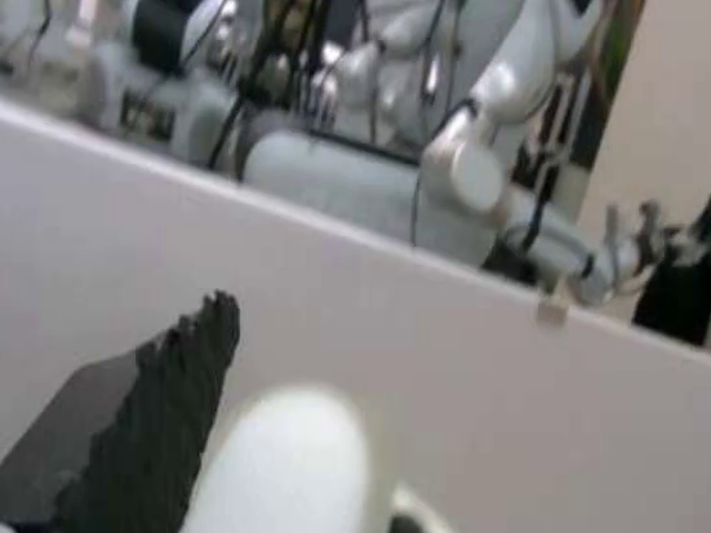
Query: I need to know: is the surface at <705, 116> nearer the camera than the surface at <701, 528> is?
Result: No.
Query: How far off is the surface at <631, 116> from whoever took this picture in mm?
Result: 1902 mm.
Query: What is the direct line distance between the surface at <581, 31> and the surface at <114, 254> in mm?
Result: 822 mm.
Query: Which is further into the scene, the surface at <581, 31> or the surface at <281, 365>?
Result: The surface at <581, 31>.
